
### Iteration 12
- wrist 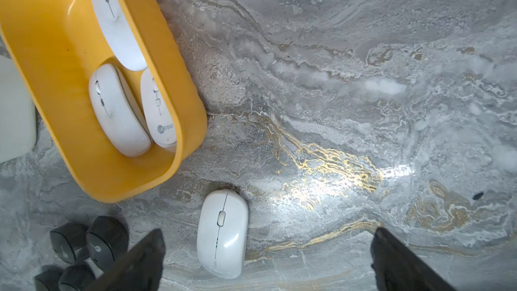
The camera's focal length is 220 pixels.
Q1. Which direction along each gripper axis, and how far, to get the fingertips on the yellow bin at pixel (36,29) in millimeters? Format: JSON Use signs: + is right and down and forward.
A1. {"right_mm": -279, "down_mm": -61, "forward_mm": 207}


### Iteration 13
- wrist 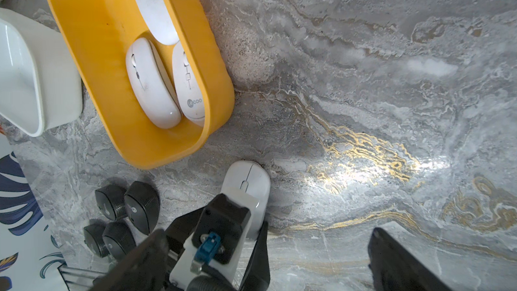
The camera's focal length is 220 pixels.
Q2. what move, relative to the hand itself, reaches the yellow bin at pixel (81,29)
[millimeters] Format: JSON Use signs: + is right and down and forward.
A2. {"right_mm": -238, "down_mm": -60, "forward_mm": 221}


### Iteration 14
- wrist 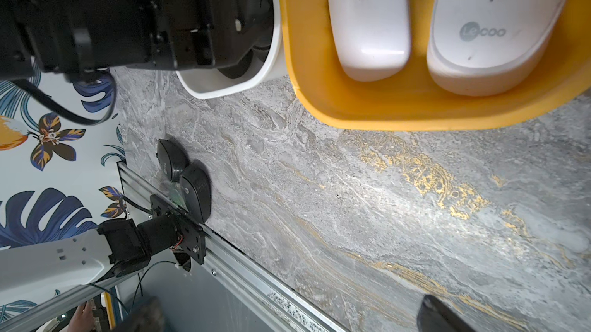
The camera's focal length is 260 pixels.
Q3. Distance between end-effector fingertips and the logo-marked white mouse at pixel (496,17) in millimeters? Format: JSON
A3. {"result_mm": 162}

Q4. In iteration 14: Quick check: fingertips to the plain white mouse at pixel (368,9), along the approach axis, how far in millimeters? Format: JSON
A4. {"result_mm": 135}

